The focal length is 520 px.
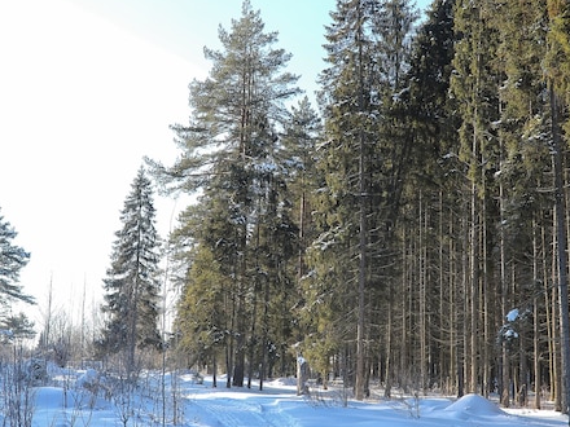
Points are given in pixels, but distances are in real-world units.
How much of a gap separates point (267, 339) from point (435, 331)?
12.6m

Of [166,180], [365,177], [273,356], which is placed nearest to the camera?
[365,177]

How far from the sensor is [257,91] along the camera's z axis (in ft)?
95.9

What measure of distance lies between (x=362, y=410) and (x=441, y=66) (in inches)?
633

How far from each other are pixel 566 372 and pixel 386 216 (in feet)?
41.1

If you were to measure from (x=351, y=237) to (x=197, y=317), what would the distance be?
34.3ft

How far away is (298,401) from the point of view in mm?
18365

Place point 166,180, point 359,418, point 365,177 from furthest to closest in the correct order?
point 166,180, point 365,177, point 359,418

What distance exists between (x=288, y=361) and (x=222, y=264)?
1939 cm

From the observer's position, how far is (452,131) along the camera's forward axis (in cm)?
2425

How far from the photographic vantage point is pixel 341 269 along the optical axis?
2211cm

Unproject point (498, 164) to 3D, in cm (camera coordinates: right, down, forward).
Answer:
(809, -185, 1961)

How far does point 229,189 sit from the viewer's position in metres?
27.8

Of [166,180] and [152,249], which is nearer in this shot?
[166,180]

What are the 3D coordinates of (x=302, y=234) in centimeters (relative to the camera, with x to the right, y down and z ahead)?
(110, 132, 3246)

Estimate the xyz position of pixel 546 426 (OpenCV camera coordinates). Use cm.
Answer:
(697, 569, 1380)

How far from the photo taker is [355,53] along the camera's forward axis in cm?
2259

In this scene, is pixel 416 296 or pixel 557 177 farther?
pixel 416 296

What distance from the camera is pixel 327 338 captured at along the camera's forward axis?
21.4 m

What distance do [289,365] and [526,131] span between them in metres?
39.2

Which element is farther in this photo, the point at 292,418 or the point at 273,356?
the point at 273,356

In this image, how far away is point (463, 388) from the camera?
28.1 meters

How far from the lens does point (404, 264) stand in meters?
27.7
